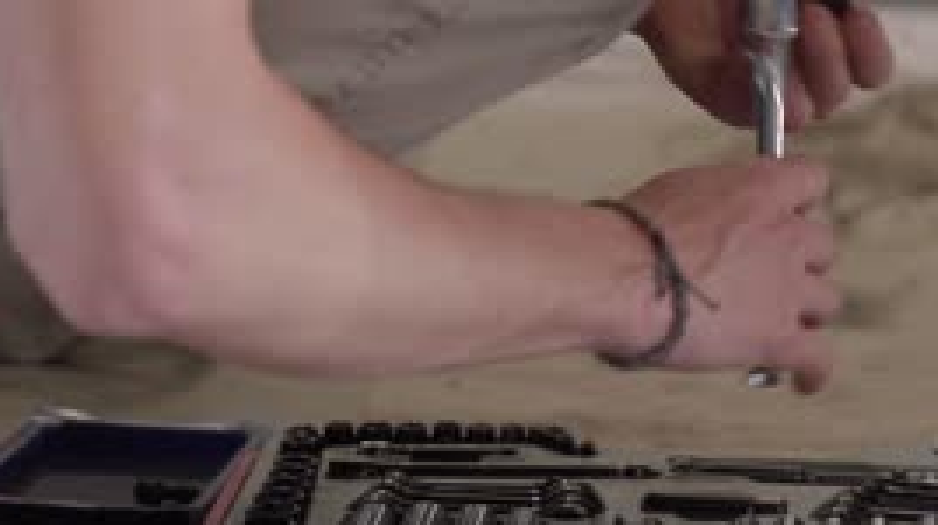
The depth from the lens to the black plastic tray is 2.05 m.
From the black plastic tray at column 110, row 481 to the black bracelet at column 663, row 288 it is 0.52 m.
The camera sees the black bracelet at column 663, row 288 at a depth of 1.61 m.
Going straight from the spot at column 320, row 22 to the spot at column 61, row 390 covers 0.64 m.
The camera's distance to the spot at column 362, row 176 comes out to 1.47 m.
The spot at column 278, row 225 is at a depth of 1.44 m.
